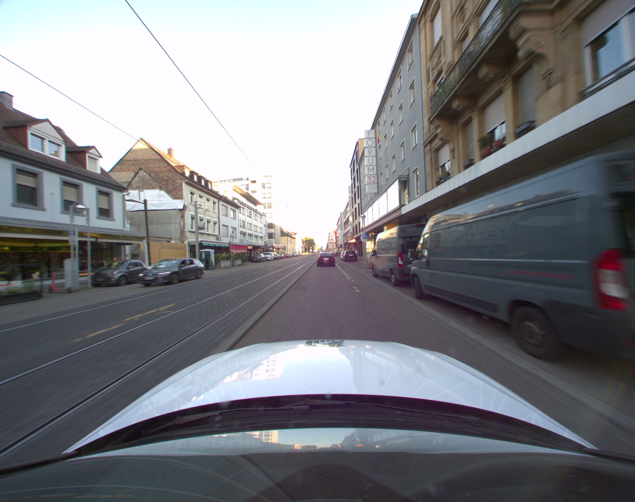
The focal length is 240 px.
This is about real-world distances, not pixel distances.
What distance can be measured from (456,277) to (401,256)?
4137 mm

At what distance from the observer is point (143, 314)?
6005mm

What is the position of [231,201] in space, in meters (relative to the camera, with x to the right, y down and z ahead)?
(-15.36, -7.98, 40.28)

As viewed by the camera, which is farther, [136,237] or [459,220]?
[136,237]

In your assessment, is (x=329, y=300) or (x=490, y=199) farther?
(x=329, y=300)

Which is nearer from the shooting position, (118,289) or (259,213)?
(118,289)

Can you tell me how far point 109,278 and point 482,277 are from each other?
17806mm

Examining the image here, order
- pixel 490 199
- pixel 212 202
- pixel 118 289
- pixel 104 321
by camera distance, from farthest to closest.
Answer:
pixel 212 202 > pixel 118 289 > pixel 104 321 > pixel 490 199

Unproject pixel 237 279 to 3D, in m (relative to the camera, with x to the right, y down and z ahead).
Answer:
(-4.87, 1.71, 13.61)

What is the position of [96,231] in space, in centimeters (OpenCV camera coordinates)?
(-1457, -117, 1535)

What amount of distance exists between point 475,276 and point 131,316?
25.7 ft

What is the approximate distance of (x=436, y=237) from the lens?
5.88m

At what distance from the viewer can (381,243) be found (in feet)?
37.5

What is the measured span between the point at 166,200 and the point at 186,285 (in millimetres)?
20861

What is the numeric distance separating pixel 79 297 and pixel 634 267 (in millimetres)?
16130

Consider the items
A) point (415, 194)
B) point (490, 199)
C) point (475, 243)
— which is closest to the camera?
point (490, 199)

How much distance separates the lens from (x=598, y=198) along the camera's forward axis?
2415 mm

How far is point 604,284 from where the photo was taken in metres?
2.41

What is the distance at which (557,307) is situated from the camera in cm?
284

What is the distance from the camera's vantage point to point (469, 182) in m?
8.29

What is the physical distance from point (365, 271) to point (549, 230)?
13.9 metres

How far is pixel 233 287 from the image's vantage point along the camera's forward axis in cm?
1051

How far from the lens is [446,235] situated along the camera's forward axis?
5297 mm
